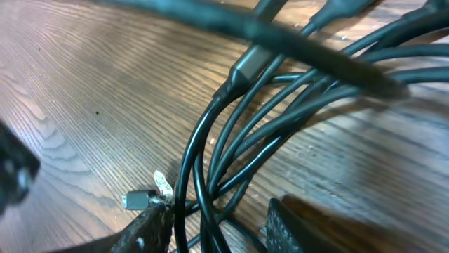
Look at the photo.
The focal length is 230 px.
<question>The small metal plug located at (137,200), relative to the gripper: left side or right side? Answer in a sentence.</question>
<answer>Relative to the gripper, the small metal plug located at (137,200) is on the left.</answer>
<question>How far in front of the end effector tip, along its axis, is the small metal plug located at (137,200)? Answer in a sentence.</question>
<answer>The forward distance from the fingertips along the approach axis to the small metal plug located at (137,200) is 4.3 cm.</answer>
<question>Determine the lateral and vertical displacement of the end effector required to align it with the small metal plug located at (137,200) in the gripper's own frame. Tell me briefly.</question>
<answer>It's 5.6 cm to the left and 3.6 cm down.</answer>
